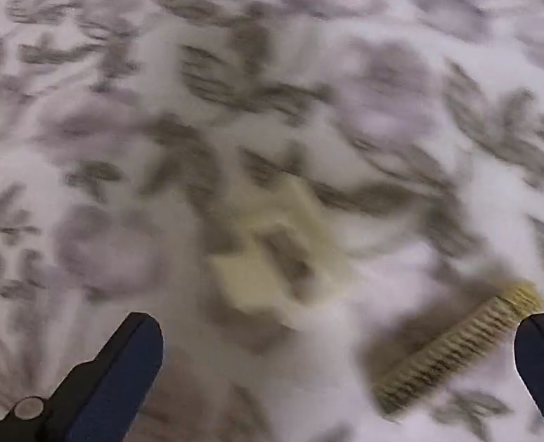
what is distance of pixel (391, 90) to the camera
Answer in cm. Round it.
About 21 cm from the camera.
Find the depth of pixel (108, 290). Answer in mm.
Close to 190 mm.
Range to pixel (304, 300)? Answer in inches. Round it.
That's 7 in.
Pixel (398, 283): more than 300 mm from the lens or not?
no
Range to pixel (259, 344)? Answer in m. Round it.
I'd estimate 0.17 m.
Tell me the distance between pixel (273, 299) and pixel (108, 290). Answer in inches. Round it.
I'd say 3 in.
